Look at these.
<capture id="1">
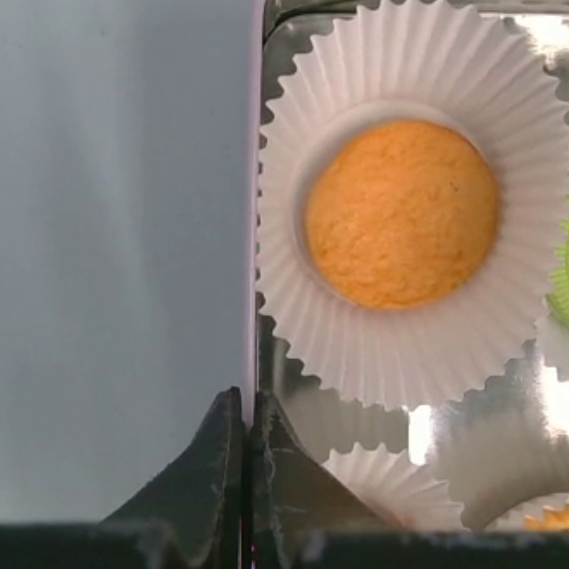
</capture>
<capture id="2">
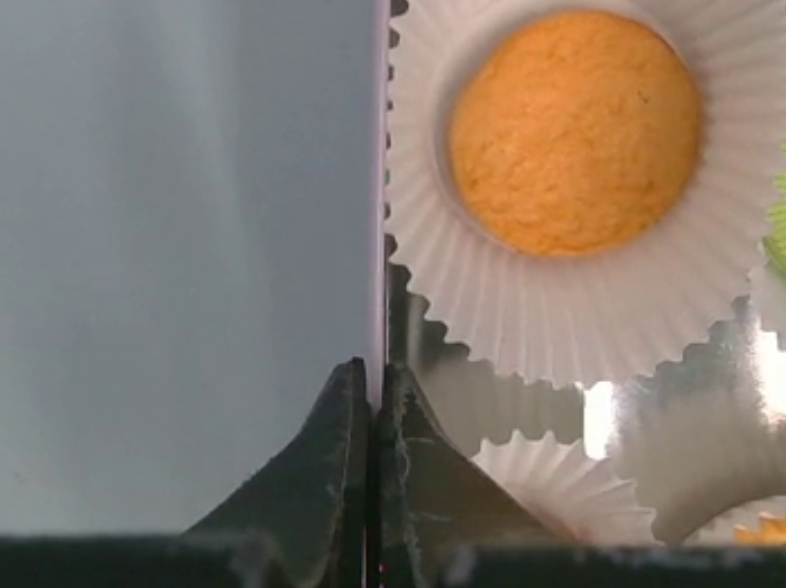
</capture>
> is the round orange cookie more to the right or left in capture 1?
Right.
